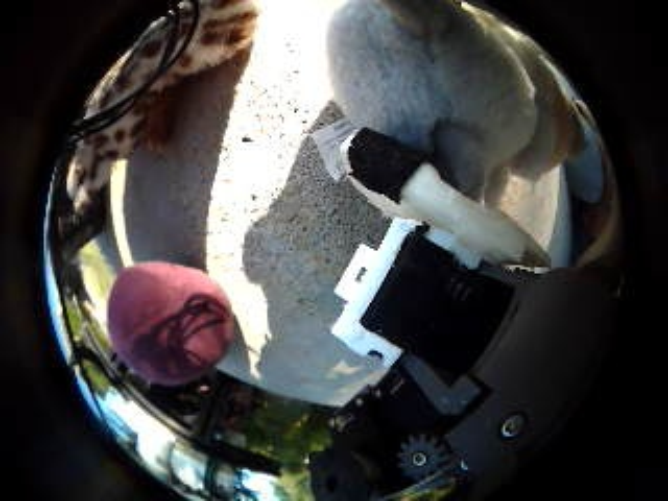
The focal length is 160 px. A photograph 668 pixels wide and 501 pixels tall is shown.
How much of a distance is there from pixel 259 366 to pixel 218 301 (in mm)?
144

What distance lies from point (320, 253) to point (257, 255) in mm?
38

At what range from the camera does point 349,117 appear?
0.063m

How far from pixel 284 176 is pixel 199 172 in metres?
0.057

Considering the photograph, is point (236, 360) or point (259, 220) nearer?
point (259, 220)

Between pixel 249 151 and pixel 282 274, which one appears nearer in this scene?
pixel 249 151

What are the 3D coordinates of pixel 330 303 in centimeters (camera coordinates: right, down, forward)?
(-0.1, 3.9, 10.3)

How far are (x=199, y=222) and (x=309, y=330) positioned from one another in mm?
112

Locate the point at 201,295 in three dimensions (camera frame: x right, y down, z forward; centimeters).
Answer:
(-6.7, 2.5, 6.4)

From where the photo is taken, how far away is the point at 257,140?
2.62 inches

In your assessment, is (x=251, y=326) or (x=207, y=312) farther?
(x=251, y=326)

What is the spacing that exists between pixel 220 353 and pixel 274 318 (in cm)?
4.9

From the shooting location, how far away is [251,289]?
0.101m

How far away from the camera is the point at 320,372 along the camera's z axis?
0.485 ft

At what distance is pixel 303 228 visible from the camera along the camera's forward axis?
3.30 inches

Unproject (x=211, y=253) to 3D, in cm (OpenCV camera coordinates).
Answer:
(-8.2, 0.5, 9.1)

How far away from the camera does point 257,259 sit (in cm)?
9.2

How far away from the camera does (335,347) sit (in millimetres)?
124

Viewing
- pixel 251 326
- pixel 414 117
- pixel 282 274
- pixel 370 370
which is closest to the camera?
pixel 414 117

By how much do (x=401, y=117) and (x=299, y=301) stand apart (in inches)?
4.88

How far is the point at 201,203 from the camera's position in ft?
0.256

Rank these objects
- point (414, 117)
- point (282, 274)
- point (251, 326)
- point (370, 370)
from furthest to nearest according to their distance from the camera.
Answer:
point (370, 370)
point (251, 326)
point (282, 274)
point (414, 117)

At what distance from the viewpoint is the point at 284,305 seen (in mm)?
105
